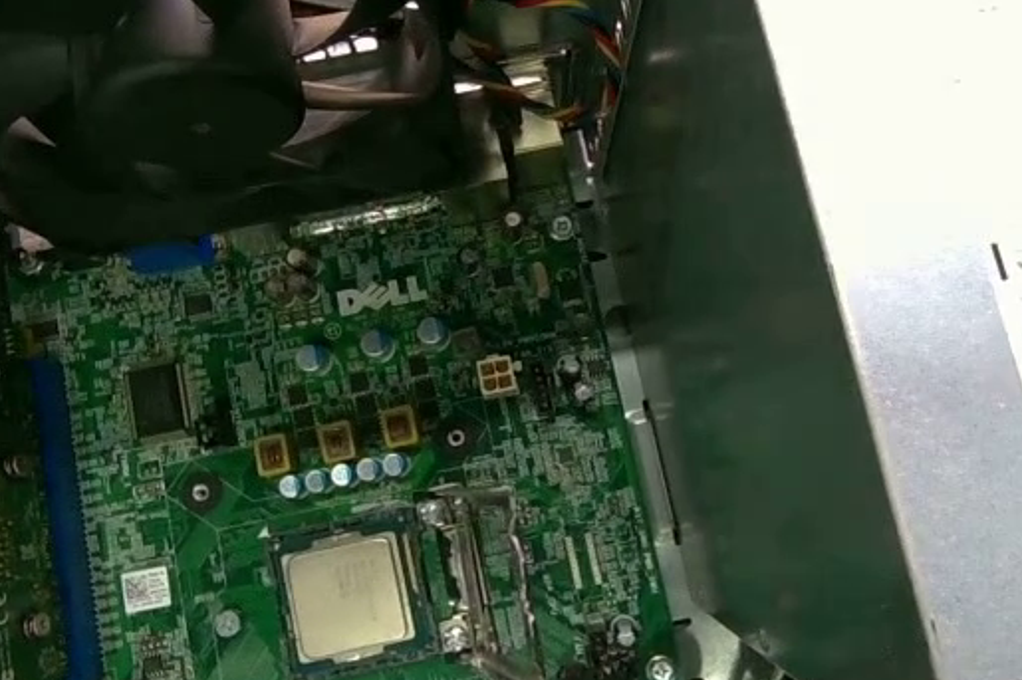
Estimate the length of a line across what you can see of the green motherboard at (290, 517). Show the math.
Physical span ≈ 16.2 cm
Opposite edges: (63, 554), (633, 463)
Span in the image = √((633 - 63)² + (554 - 463)²) = 577 px
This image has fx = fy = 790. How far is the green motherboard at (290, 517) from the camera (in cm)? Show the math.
Distance from the camera = focal length · physical span / span in the image = 790 · 16.2 / 577 = 22.2 cm
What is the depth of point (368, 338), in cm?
22.7
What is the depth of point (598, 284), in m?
0.24
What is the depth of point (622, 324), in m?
0.24
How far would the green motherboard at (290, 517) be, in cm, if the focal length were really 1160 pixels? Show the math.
Distance from the camera = focal length · physical span / span in the image = 1160 · 16.2 / 577 = 32.6 cm
